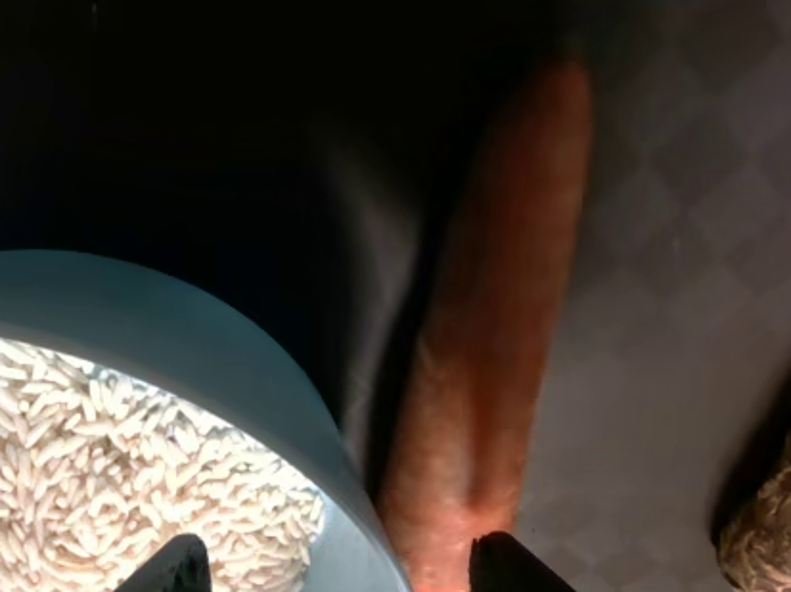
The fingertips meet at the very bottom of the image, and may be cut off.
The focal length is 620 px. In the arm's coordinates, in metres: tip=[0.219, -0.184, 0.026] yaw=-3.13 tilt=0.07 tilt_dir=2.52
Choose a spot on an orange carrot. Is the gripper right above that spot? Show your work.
Orange carrot: at (449, 497)
Spot straight below the gripper: (328, 432)
Offset right in the picture ≈ 0.020 m
Offset up in the picture ≈ 0.000 m
Picture right, in the arm's axes = (cos(yaw), sin(yaw)) = (cos(-3.13), sin(-3.13)) = (-1.000, -0.012)
Picture up, in the arm's axes = (-sin(yaw), cos(yaw)) = (0.012, -1.000)
Move = offset right × picture right + offset up × picture up = 0.020 × (-1.000, -0.012) + 0.000 × (0.012, -1.000) = (-0.020, 0.000) m
Target = tip + move = (0.219, -0.184) + (-0.020, 0.000) = (0.199, -0.184) m
Length of the move = √((-0.020)² + 0.000²) = 0.02000 m
Lined up (within 0.02 m)? 0.02000 ≥ 0.02, so no
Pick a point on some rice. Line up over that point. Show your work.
Rice: at (20, 468)
Spot straight below the gripper: (328, 432)
Offset right in the picture ≈ -0.057 m
Offset up in the picture ≈ 0.002 m
Picture right, in the arm's axes = (cos(yaw), sin(yaw)) = (cos(-3.13), sin(-3.13)) = (-1.000, -0.012)
Picture up, in the arm's axes = (-sin(yaw), cos(yaw)) = (0.012, -1.000)
Move = offset right × picture right + offset up × picture up = -0.057 × (-1.000, -0.012) + 0.002 × (0.012, -1.000) = (0.057, -0.001) m
Target = tip + move = (0.219, -0.184) + (0.057, -0.001) = (0.276, -0.185) m
Length of the move = √(0.057² + (-0.001)²) = 0.057 m
Lined up before the move (within 0.02 m)? 0.057 ≥ 0.02, so no
